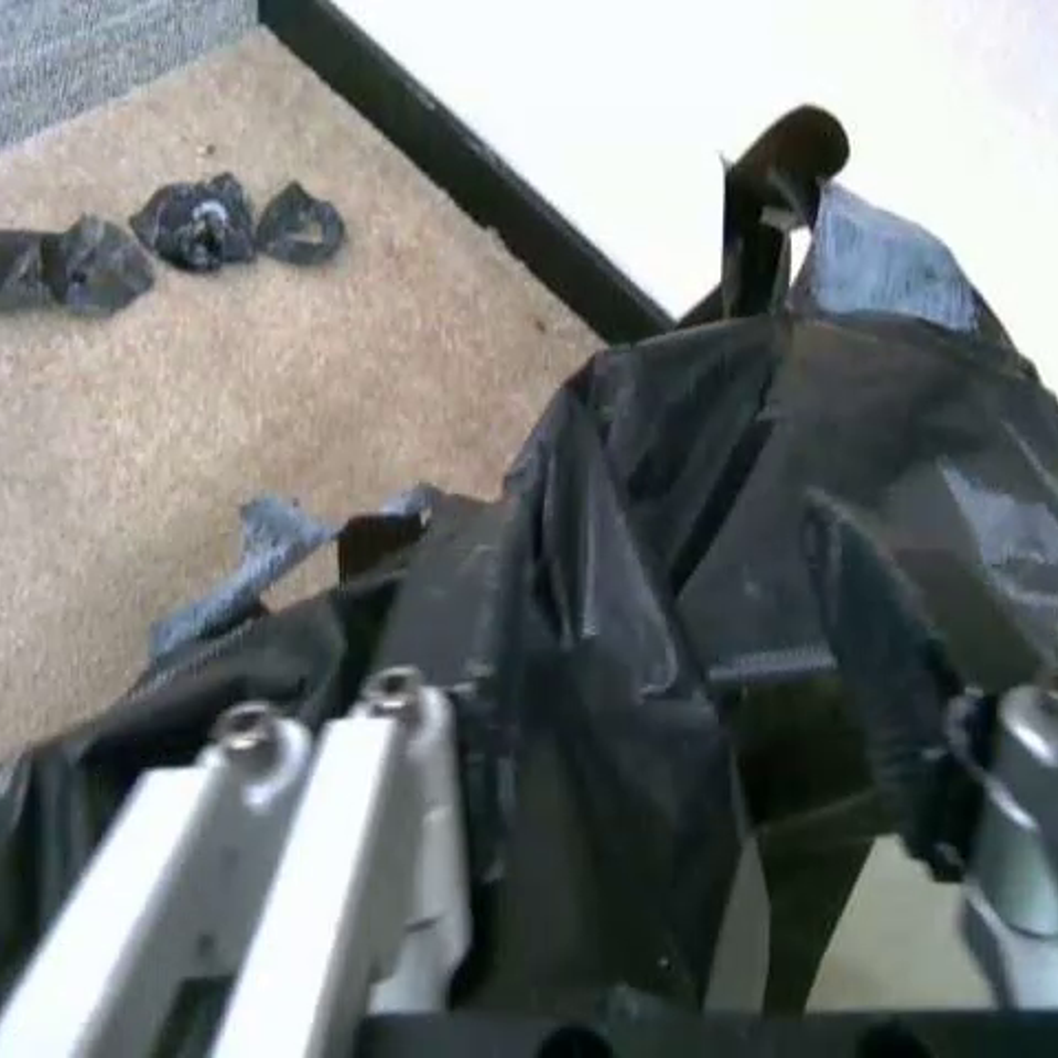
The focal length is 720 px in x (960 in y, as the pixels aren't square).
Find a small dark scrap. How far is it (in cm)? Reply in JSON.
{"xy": [298, 230], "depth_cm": 53.7}
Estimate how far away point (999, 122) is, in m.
0.355
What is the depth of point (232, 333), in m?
0.487
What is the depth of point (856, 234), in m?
0.183
